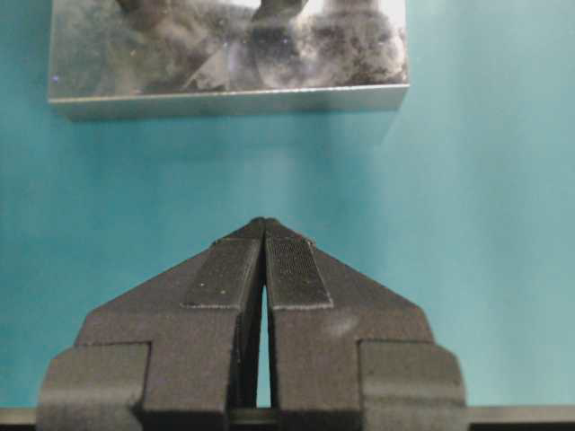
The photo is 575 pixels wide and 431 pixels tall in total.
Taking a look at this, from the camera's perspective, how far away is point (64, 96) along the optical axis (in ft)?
0.784

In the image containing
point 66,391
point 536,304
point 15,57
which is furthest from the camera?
point 15,57

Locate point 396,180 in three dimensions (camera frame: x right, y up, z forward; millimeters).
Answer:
(52, 13, 247)

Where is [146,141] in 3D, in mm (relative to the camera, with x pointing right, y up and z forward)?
(-58, 32, 256)

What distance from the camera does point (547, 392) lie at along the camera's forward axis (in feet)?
0.746

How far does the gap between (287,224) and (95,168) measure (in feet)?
0.295

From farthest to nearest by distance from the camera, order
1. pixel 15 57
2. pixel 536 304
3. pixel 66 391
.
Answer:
pixel 15 57, pixel 536 304, pixel 66 391

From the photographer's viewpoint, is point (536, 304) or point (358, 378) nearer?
point (358, 378)

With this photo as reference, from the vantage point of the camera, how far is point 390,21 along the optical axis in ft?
0.778

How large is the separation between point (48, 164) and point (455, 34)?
0.634 ft

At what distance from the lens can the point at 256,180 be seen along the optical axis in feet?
0.821

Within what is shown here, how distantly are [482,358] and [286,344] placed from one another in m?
0.177

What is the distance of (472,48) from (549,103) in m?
0.042

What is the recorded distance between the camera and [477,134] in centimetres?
24.9

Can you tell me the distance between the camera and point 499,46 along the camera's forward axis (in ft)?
0.840

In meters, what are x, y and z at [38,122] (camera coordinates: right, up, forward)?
(-0.109, 0.041, 0.261)

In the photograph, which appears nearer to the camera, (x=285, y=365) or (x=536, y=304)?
(x=285, y=365)

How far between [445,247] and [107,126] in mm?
158

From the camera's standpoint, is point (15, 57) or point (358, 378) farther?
point (15, 57)

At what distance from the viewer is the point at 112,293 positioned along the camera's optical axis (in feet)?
0.801

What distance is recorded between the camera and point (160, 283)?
10.2 cm

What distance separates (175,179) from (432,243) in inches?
4.50

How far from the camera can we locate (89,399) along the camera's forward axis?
2.84 inches
